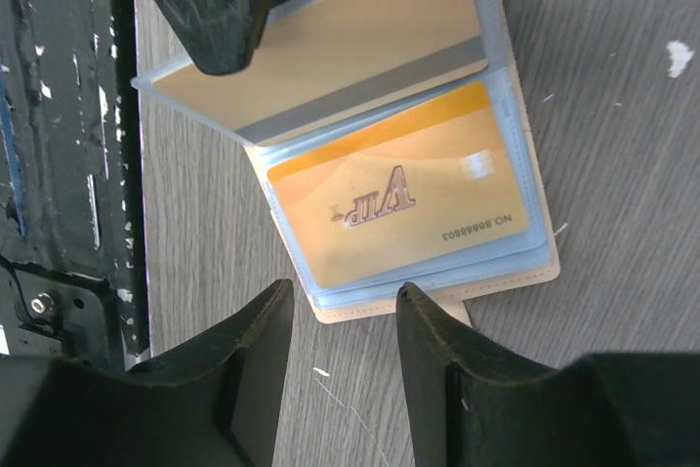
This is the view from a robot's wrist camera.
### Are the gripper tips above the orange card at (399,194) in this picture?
no

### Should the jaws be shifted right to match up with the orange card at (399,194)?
yes

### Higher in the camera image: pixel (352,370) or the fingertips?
the fingertips

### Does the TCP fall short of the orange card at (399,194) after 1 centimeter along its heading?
yes

